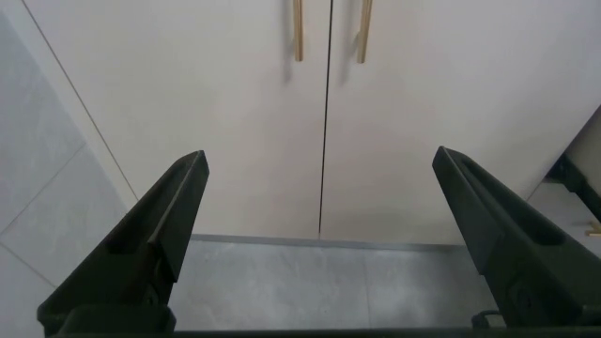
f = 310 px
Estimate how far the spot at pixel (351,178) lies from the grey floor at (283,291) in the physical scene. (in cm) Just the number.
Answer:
39.0
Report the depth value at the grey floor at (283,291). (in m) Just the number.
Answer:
0.799
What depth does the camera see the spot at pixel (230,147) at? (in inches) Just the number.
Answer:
21.7
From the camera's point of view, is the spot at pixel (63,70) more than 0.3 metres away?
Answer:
Yes
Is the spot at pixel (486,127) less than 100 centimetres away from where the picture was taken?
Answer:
Yes
